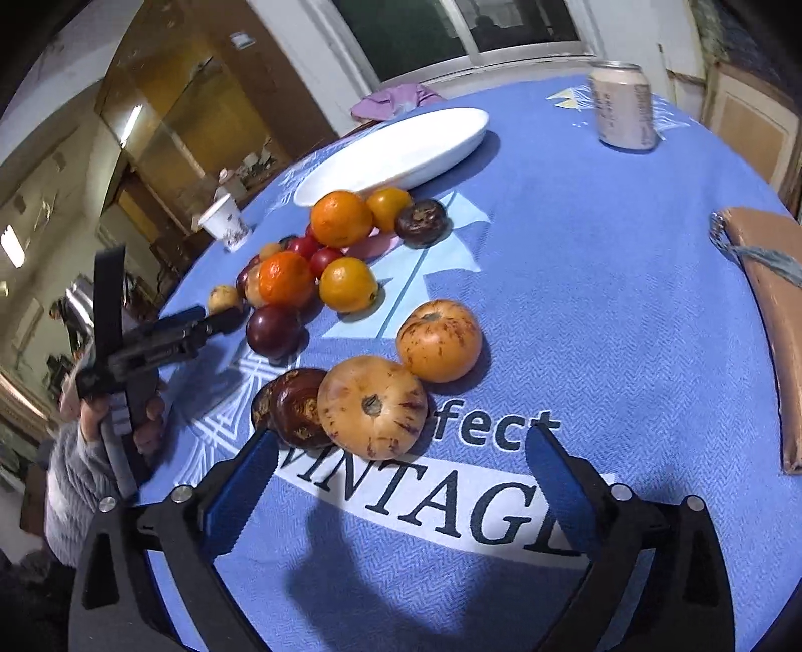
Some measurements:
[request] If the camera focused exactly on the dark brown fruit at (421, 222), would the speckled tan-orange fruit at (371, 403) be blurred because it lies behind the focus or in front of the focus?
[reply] in front of the focus
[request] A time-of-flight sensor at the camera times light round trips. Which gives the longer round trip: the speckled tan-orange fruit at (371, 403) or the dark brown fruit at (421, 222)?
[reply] the dark brown fruit
